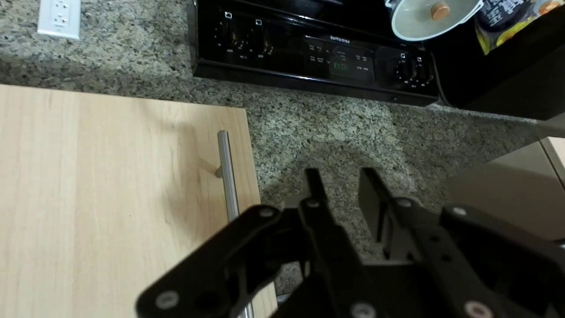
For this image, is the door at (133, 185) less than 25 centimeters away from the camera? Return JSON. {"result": false}
